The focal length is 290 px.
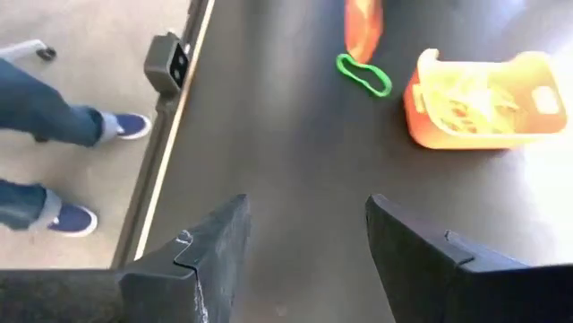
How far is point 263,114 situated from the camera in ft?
1.098

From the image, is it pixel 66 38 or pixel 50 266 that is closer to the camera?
pixel 50 266

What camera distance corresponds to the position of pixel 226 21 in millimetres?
374

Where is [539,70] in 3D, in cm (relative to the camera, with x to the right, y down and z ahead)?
(28.7, -10.1, 32.2)

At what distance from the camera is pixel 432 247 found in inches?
2.56

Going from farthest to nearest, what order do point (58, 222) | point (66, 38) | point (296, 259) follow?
point (66, 38)
point (58, 222)
point (296, 259)

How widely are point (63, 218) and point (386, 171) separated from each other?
3.763 ft

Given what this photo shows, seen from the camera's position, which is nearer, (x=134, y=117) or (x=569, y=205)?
(x=569, y=205)

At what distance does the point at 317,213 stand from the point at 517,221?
0.726 ft

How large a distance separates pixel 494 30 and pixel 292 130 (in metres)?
0.325

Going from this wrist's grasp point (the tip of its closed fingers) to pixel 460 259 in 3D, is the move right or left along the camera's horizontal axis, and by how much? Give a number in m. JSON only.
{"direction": "right", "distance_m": 0.026}

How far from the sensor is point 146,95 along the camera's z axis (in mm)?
1250

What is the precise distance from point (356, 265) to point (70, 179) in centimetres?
123.4

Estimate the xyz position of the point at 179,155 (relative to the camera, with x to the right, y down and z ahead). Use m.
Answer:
(-0.113, -0.005, 0.314)

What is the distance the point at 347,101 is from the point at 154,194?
240 mm

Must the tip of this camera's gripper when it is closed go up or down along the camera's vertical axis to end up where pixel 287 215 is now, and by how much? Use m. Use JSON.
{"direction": "down", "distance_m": 0.038}

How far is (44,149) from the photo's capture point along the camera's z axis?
3.786ft

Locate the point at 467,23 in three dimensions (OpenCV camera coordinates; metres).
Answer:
(0.255, -0.189, 0.397)

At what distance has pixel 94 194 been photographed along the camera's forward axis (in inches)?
43.76

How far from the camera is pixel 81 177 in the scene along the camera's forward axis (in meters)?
1.128

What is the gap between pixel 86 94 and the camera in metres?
1.238

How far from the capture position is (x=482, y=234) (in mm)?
306

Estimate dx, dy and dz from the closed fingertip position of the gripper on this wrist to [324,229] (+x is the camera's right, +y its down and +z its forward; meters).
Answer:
(0.031, 0.052, 0.188)

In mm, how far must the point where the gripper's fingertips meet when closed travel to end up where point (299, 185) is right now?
202

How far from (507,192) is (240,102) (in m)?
0.319

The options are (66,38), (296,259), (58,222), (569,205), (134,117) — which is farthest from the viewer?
(66,38)
